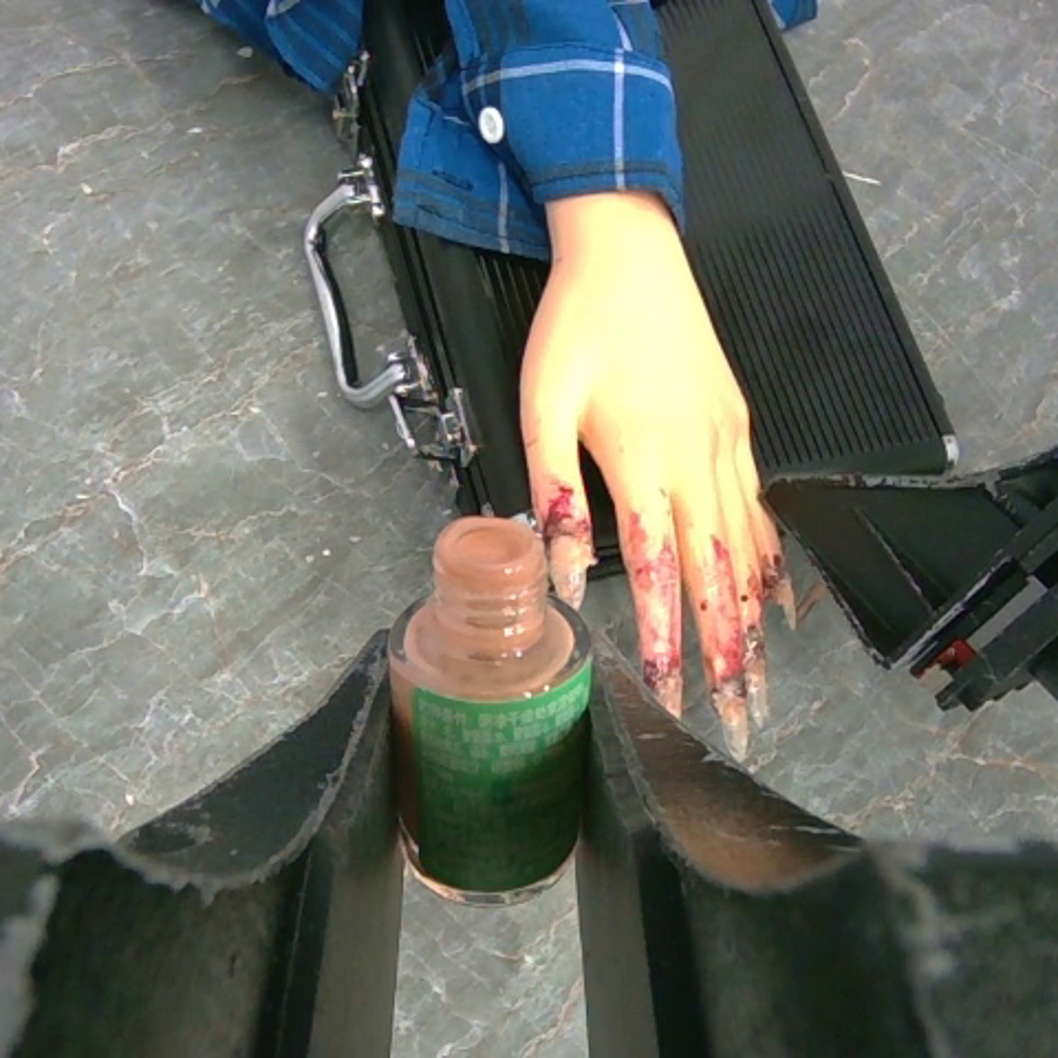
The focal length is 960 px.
Q1. Calling sorted(objects, key=lambda o: o.y) on pixel coordinates with y pointing down, which is first, the polish bottle at (488, 644) or the metal handle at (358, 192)?
(A) the polish bottle
(B) the metal handle
A1. (B)

Q2. Where should a highlight box go to cover the metal handle, left or right?
(A) right
(B) left
A2. (B)

Q3. Looking from the bottom of the picture upward, is the metal handle seen earlier than the polish bottle at (488, 644)?
(A) no
(B) yes
A3. (A)

